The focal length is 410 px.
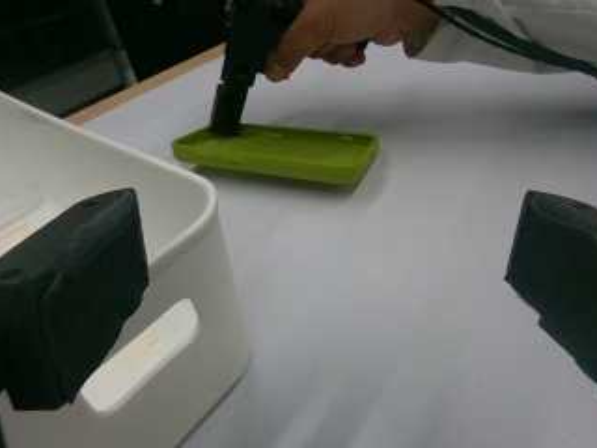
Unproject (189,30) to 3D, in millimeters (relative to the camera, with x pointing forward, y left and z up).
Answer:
(2441, 660, 1168)

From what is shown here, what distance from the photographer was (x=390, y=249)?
0.786ft

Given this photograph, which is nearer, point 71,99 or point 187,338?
point 187,338

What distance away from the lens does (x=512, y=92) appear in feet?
1.236

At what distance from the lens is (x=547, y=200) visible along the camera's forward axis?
83 millimetres

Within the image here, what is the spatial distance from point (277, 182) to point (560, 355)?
20.7 cm

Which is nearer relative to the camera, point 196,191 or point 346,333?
point 196,191

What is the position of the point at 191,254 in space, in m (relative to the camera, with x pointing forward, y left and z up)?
(0.125, 0.033, -0.009)

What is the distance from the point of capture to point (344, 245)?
247 millimetres

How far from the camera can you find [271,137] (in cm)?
34.6

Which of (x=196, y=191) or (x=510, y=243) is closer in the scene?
(x=196, y=191)

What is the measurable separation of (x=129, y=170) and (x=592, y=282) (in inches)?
6.53

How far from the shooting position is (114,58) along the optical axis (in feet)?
5.654

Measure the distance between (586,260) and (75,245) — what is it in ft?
0.297

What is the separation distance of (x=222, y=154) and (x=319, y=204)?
8.7 centimetres

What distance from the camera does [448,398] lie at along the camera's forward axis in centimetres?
16.8

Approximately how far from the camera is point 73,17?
1806 millimetres

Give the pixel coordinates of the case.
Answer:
(286, 152)
